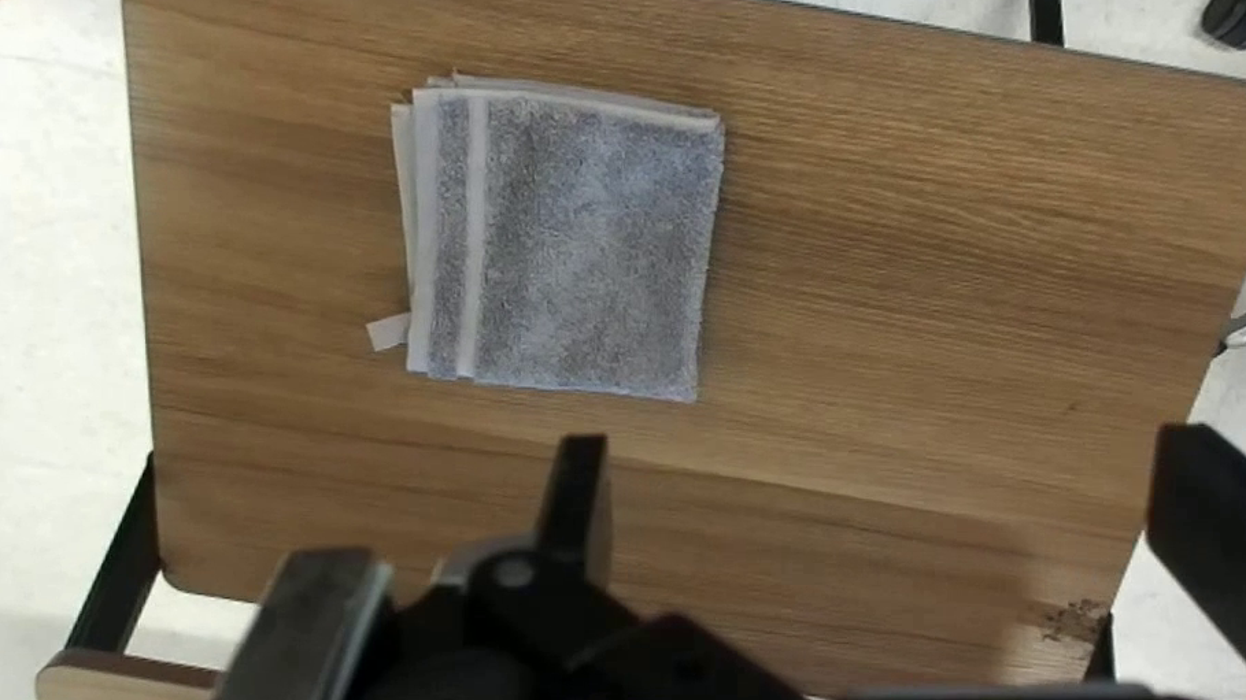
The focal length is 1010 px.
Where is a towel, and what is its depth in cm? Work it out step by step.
Position in the image: (585, 240)
Edges: (403, 224), (710, 250)
Apparent size = sqrt((710 - 403)**2 + (250 - 224)**2) = 308 px
True size ~ 16.2 cm
Depth = focal length * true size / apparent size = 1010 * 16.2 / 308 = 53.1 cm
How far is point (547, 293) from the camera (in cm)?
53.5
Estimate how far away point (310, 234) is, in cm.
57.4
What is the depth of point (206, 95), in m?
0.55
